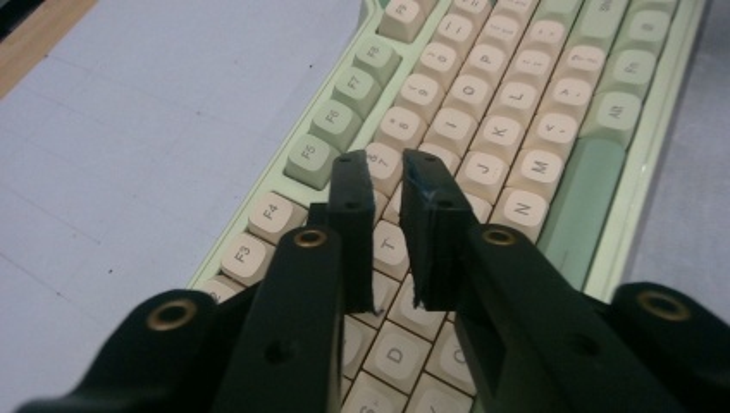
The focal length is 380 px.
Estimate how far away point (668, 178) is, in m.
0.160
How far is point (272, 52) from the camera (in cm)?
23.4
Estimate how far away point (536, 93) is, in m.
0.154
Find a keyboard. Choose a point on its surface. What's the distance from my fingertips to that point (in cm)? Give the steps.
Where the fingertips would meet: at (381, 190), depth ≈ 10.8 cm
Keyboard: at (520, 86), depth ≈ 15.6 cm
Ahead = object depth - fingertip depth = 15.6 - 10.8 = 4.8 cm
Right of the fingertips ≈ 6.0 cm
Down from the fingertips ≈ -4.6 cm
Distance = √(ahead² + right² + down²) = √(4.8² + 6.0² + (-4.6)²) = 9.0 cm
